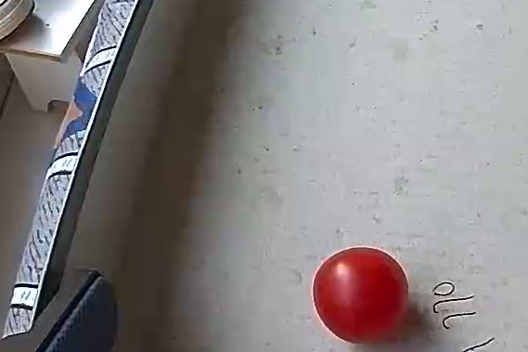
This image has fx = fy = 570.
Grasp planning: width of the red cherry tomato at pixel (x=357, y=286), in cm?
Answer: 2.0 centimeters
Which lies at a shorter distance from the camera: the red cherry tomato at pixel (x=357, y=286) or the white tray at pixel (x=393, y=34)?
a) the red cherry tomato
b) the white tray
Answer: a
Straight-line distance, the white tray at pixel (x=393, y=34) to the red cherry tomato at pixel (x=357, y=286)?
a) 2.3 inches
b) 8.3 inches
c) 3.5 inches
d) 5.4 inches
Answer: c
